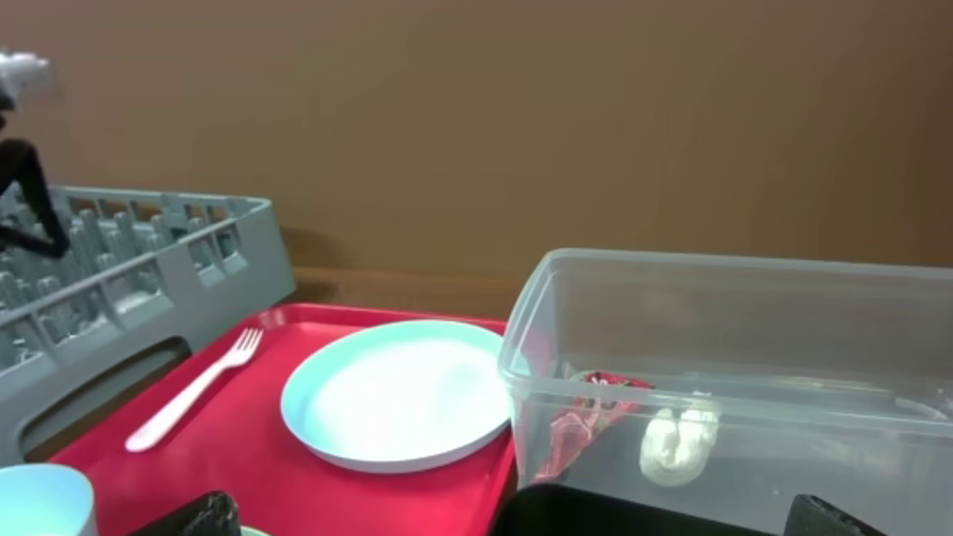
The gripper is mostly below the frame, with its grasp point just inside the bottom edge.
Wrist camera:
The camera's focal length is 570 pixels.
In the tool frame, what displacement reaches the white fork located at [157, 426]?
left by 25.9 centimeters, down by 17.5 centimeters, forward by 26.4 centimeters
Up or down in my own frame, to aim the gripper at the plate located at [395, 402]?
down
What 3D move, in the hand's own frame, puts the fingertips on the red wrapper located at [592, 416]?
right by 3.9 centimeters, down by 9.2 centimeters, forward by 16.2 centimeters
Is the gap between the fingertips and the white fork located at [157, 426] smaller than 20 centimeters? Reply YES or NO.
NO
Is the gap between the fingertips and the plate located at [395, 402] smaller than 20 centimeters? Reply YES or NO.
NO
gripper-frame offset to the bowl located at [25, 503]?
left by 27.1 centimeters, down by 15.5 centimeters, forward by 16.6 centimeters
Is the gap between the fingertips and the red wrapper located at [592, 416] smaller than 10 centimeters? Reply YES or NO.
NO
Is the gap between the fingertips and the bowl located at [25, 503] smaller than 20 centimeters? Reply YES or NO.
NO
